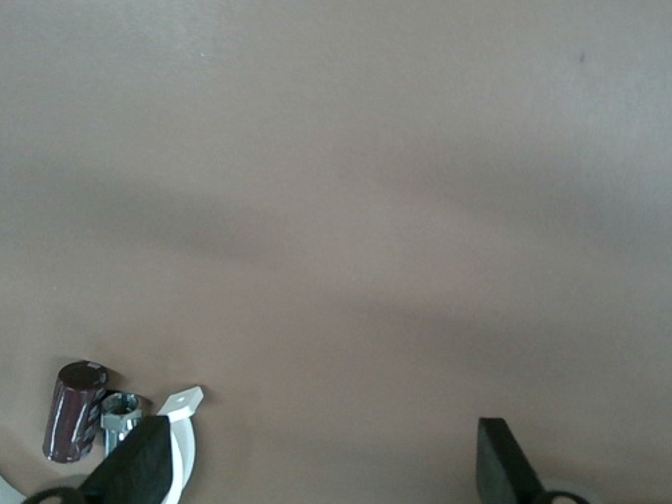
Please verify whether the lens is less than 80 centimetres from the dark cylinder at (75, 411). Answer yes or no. Yes
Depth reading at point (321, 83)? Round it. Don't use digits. Twenty-eight centimetres
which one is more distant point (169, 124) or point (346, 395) Point (346, 395)
